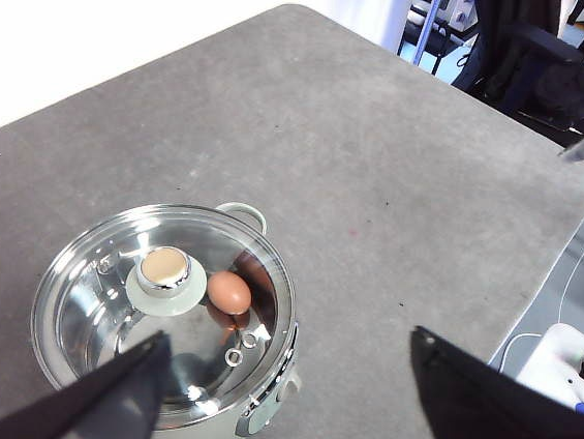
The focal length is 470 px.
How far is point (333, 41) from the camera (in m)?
1.025
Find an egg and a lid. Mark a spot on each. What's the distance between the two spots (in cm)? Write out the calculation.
Egg: pixel (227, 290), depth: about 52.6 cm
Lid: pixel (129, 280), depth: about 42.9 cm
Gap across the image: about 7.9 cm
Depth gap = 52.6 - 42.9 = 9.7 cm
Total distance = sqrt(gap across the image^2 + depth gap^2) = sqrt(7.9^2 + 9.7^2) = 12.5 cm
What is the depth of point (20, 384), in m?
0.524
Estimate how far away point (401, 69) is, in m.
0.988
